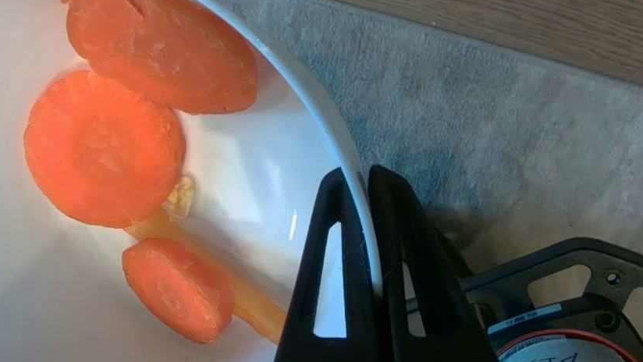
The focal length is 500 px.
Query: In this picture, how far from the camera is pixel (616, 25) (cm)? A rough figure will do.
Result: Pixel (616, 25) sits about 64 cm away.
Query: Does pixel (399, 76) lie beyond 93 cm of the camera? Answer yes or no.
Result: no
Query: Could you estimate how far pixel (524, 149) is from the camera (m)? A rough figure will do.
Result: The camera is 0.72 m from pixel (524, 149).
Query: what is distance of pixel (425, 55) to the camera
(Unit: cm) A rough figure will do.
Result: Maybe 68 cm.
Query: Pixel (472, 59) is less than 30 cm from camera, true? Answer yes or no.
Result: no
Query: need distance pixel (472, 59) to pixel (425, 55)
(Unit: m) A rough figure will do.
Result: That's roughly 0.06 m.
